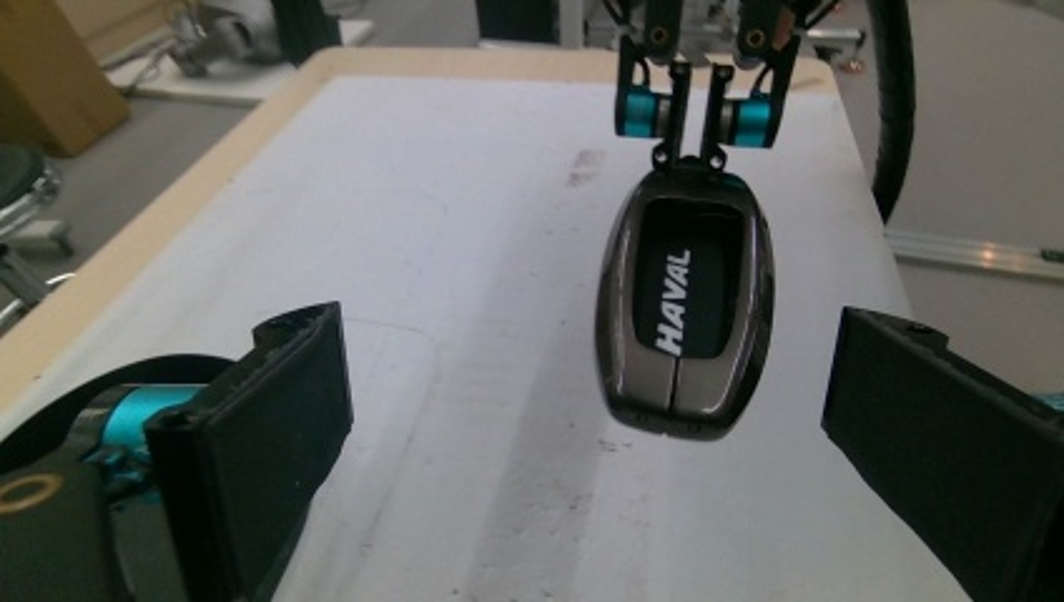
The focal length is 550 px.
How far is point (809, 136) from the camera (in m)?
0.441
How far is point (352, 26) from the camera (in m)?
2.312
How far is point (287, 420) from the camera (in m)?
0.073
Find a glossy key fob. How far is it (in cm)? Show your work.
Location: (686, 287)
Endpoints: (601, 291), (771, 312)
Size in pixels = sqrt((771 - 601)^2 + (312 - 291)^2) = 171 px
Physical size ≈ 4.0 cm
Depth = focal length * physical size / size in pixels = 550 * 4.0 / 171 = 12.9 cm
